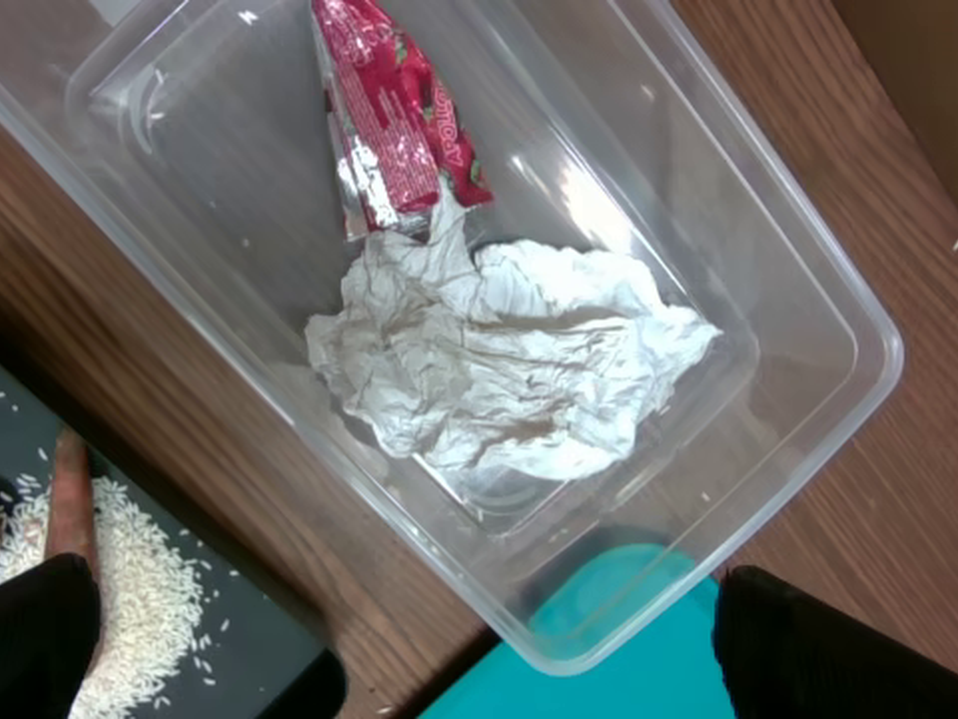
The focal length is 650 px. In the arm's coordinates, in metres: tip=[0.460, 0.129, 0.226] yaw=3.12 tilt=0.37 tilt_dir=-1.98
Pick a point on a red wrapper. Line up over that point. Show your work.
Red wrapper: pixel (400, 140)
Spot straight below the gripper: (344, 390)
Error right in the picture ≈ 0.023 m
Error up in the picture ≈ 0.106 m
Picture right, in the arm's axes = (cos(yaw), sin(yaw)) = (cos(3.12), sin(3.12)) = (-1.000, 0.022)
Picture up, in the arm's axes = (-sin(yaw), cos(yaw)) = (-0.022, -1.000)
Move = error right * picture right + error up * picture up = 0.023 * (-1.000, 0.022) + 0.106 * (-0.022, -1.000) = (-0.025, -0.105) m
Goal = tip + move = (0.460, 0.129) + (-0.025, -0.105) = (0.435, 0.024) m
Distance to move = sqrt((-0.025)^2 + (-0.105)^2) = 0.108 m
Lined up to begin with (within 0.02 m)? 0.108 >= 0.02, so no
